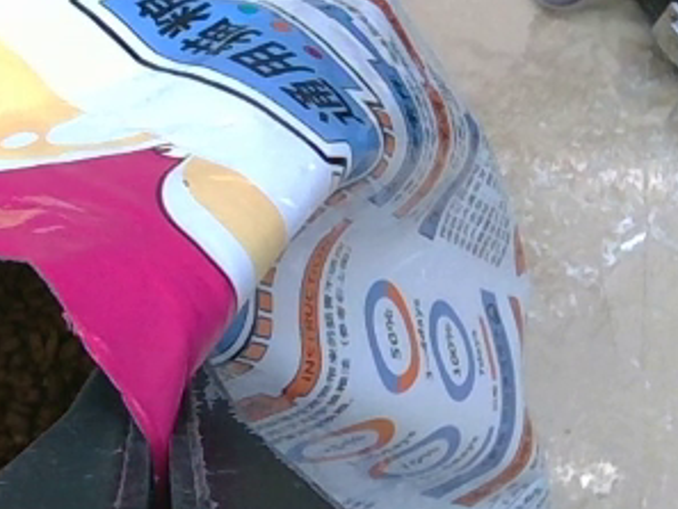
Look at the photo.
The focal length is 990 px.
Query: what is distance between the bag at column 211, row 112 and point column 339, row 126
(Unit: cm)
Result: 2.1 cm.
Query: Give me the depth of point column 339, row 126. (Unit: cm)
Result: 15.7 cm.
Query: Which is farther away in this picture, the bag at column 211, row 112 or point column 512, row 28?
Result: Point column 512, row 28.
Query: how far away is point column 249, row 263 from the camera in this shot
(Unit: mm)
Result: 127 mm.
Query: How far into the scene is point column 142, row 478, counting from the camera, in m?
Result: 0.094 m.
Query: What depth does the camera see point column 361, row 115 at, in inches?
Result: 6.7 in.
